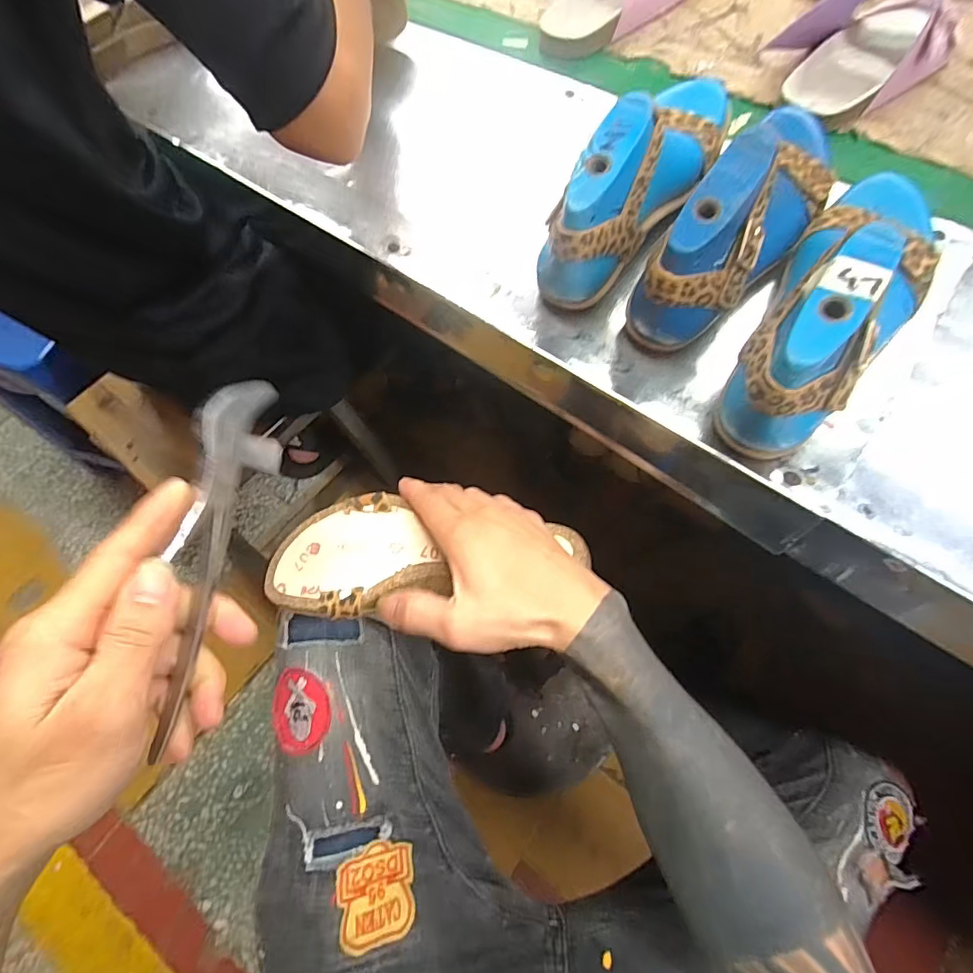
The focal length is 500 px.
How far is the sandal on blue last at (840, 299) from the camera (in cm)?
31.7
